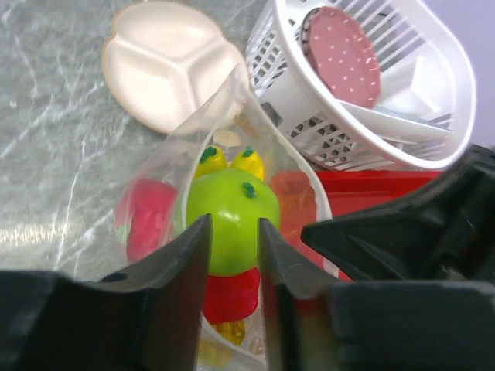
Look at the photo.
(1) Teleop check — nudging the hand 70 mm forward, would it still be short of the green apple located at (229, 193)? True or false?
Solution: false
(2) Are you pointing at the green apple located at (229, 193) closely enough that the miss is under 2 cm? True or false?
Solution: false
